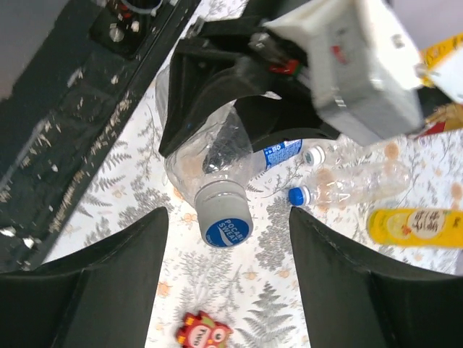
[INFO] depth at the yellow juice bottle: 455 mm.
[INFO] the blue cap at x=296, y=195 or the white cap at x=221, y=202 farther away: The blue cap.
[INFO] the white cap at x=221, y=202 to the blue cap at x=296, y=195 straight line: 318 mm.
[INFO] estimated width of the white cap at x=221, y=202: 29 mm.
